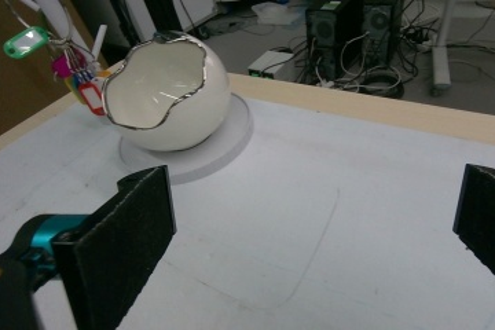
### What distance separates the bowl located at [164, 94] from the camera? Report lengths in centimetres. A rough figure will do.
It's roughly 37 centimetres from the lens.

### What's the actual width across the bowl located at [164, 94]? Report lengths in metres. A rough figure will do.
Best guess: 0.12 metres.

